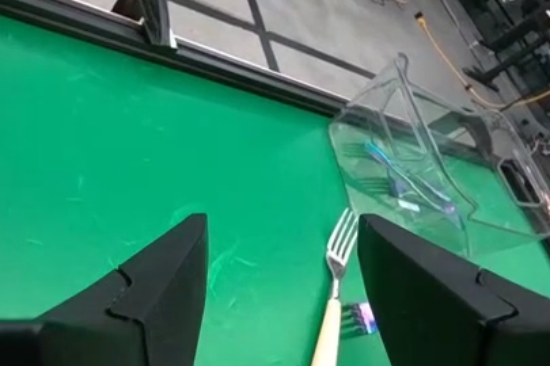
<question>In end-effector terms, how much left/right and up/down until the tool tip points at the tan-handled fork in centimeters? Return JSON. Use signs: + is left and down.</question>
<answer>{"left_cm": -7.7, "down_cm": 14.7}</answer>
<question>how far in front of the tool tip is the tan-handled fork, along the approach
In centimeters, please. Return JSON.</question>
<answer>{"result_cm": 24.7}</answer>
